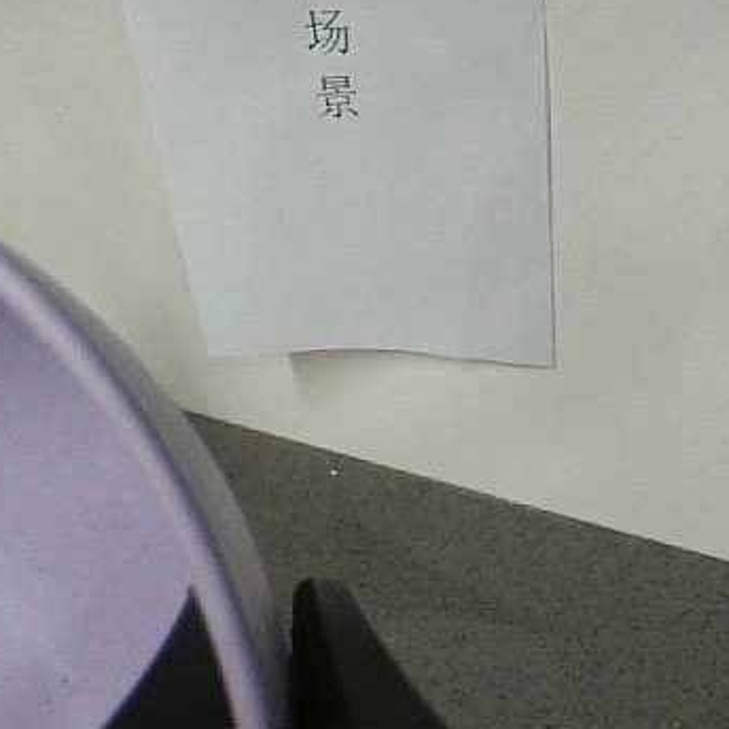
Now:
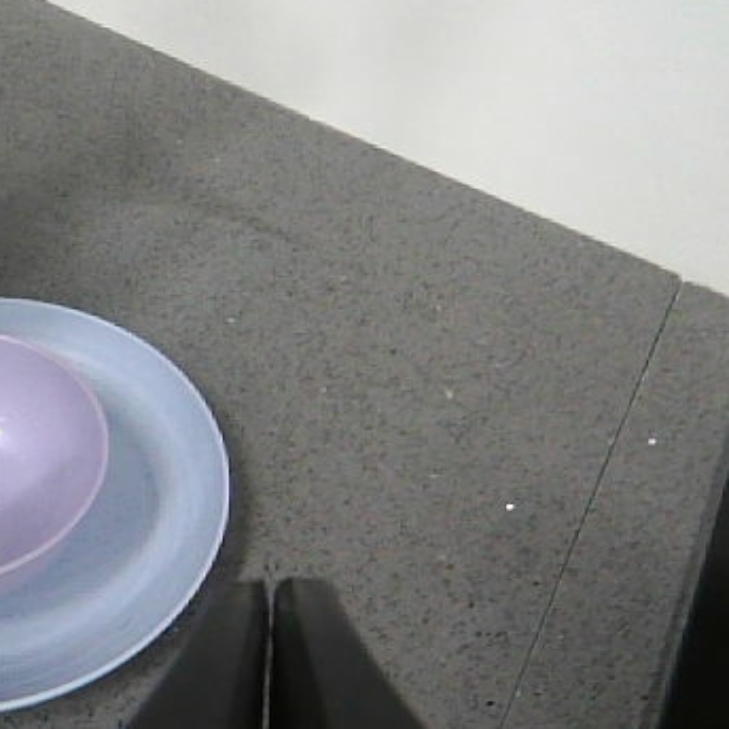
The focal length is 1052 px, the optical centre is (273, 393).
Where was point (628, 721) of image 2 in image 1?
out of view
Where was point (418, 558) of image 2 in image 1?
out of view
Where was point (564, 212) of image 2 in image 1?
out of view
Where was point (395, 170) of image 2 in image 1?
[615, 557]
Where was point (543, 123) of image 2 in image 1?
out of view
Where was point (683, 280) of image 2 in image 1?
out of view
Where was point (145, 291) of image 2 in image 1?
out of view
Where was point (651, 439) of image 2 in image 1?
out of view
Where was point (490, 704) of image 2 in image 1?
out of view
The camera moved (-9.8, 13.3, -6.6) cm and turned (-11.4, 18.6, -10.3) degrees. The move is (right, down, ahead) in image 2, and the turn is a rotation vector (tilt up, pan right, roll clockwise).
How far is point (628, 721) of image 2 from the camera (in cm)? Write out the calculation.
In image 1: out of view, so can't triangulate
Depth ≈ 45.2 cm
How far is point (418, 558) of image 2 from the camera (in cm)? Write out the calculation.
In image 1: out of view, so can't triangulate
Depth ≈ 49.5 cm
